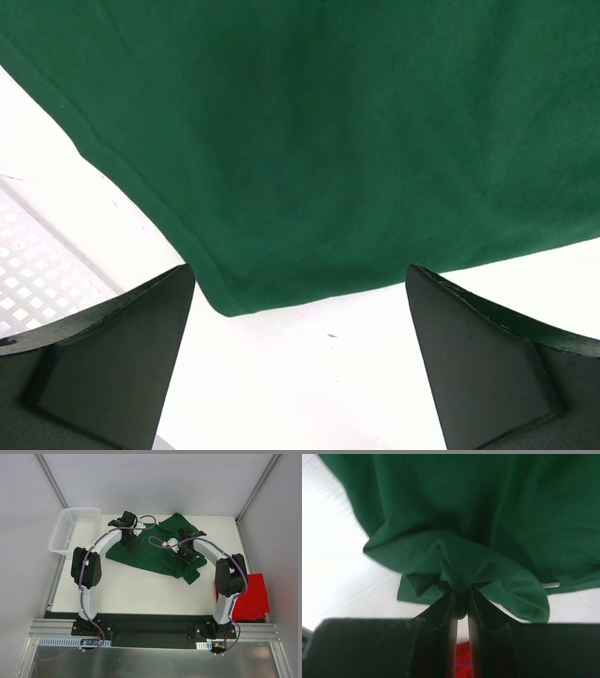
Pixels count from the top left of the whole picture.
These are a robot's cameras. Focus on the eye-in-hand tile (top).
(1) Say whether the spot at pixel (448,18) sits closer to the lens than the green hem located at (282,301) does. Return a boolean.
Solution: True
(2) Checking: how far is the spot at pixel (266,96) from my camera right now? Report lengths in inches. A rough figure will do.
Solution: The spot at pixel (266,96) sits about 8 in away.
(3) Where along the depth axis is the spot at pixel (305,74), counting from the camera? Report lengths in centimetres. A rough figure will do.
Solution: It's roughly 20 cm from the lens.
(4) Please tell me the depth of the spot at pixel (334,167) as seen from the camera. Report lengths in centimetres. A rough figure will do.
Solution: It's roughly 22 cm from the lens.
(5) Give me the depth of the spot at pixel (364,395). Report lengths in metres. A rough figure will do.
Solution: Its depth is about 0.30 m.
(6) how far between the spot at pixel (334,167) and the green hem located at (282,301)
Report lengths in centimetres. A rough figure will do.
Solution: The distance is about 11 cm.
